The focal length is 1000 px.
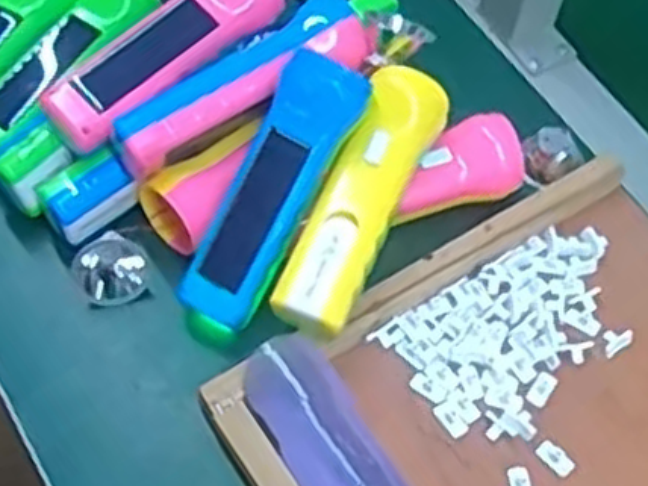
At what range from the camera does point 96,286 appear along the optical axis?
1.861ft

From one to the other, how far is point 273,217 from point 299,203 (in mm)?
16

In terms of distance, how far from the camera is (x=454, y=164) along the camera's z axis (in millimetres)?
592

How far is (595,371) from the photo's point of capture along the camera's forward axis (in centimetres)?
56.0

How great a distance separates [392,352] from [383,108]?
0.136 metres

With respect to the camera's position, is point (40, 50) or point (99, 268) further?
point (40, 50)

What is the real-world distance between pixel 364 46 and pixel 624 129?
20.3 centimetres

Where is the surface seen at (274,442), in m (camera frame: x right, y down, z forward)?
(-0.026, 0.104, 0.513)

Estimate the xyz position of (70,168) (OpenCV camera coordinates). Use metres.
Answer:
(-0.147, -0.043, 0.576)

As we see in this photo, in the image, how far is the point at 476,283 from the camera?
0.582 metres

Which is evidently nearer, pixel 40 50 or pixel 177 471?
pixel 177 471

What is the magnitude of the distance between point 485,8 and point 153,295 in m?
0.312

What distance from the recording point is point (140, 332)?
0.572m

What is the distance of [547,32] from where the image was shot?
2.267ft

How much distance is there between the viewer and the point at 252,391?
0.528m

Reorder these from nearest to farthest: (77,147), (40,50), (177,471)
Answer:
1. (177,471)
2. (77,147)
3. (40,50)

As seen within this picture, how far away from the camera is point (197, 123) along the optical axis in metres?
0.559

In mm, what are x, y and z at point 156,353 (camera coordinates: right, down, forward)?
(-96, 63, 566)

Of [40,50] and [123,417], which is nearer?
[123,417]

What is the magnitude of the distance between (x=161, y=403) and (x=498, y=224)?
0.223m

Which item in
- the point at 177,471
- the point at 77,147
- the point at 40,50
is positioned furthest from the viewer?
the point at 40,50

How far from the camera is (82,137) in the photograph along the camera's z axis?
0.564 meters

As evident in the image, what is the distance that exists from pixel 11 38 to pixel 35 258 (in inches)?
5.50
